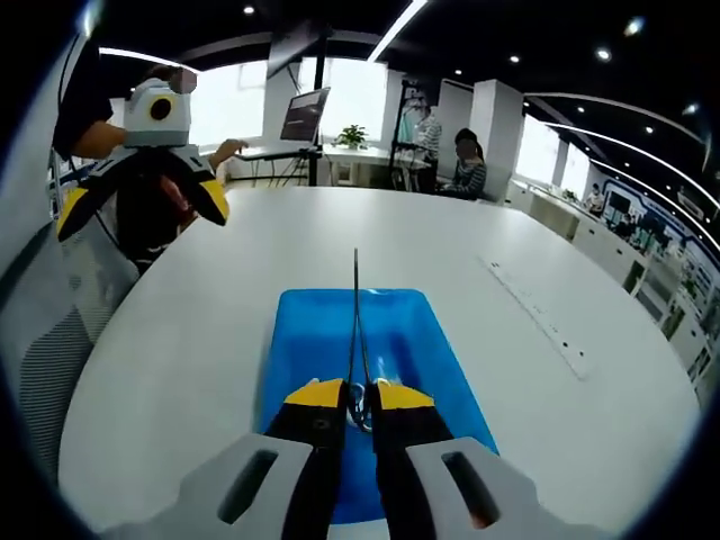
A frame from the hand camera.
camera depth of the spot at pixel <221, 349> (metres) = 0.19
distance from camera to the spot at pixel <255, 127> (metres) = 3.40
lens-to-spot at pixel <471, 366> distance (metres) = 0.20
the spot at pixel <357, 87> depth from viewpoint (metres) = 3.18
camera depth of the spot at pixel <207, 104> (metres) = 2.87
